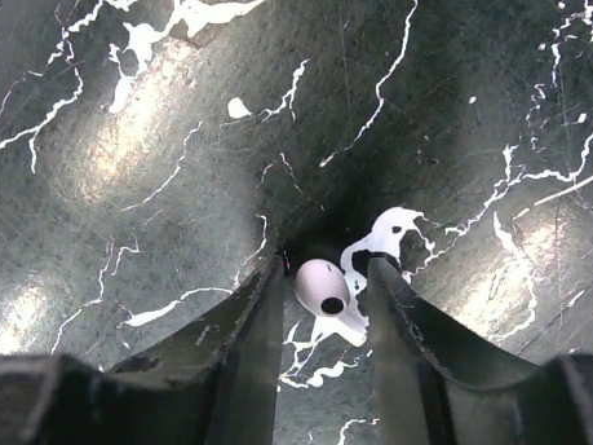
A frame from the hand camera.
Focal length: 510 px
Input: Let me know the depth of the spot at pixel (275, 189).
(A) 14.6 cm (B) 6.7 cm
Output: A
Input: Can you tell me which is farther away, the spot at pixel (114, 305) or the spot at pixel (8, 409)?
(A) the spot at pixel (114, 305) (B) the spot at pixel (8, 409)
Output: A
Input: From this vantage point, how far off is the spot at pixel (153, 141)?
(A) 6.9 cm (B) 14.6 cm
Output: B
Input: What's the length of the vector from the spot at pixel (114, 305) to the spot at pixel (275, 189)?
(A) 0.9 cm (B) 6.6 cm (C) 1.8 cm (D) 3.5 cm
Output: B
